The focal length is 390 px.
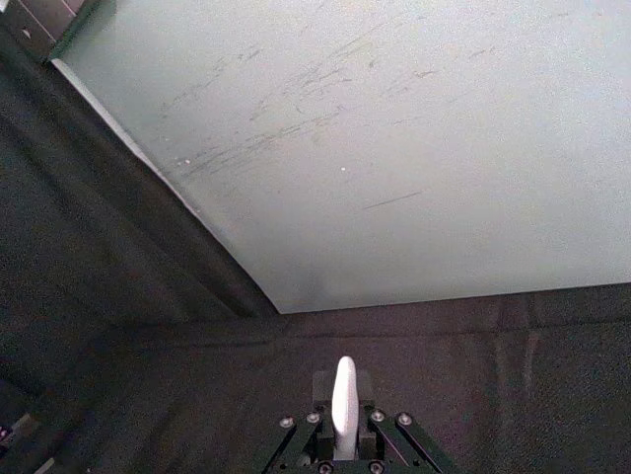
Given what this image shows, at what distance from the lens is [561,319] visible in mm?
305

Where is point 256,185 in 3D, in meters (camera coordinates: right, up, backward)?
(-0.119, 0.109, -0.801)

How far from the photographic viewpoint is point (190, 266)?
947 millimetres

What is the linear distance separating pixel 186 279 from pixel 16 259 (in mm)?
344

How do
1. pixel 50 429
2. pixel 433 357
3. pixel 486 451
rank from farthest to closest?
pixel 50 429, pixel 433 357, pixel 486 451

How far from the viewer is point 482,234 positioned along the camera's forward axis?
0.688 meters

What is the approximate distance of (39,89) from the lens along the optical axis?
74.1cm

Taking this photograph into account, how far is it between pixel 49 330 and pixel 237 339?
520 mm

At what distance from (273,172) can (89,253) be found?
1.463 feet

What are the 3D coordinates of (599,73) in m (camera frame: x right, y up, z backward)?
(0.349, 0.201, -0.471)

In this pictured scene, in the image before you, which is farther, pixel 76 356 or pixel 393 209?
pixel 76 356

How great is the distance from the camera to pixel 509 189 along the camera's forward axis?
61.3cm

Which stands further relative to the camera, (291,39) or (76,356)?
(76,356)

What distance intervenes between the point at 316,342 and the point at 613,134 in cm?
47.4

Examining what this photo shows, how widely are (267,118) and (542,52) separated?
1.380 ft

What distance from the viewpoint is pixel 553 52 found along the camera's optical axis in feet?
1.551

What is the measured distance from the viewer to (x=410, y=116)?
1.936 feet

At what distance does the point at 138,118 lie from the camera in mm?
797

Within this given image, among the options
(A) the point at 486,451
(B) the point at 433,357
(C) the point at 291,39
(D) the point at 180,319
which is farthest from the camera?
(D) the point at 180,319

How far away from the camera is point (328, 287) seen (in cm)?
94.7

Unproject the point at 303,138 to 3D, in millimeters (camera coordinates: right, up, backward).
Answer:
(-21, 175, -687)

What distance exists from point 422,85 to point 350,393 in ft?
1.695

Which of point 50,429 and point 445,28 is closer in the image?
point 445,28
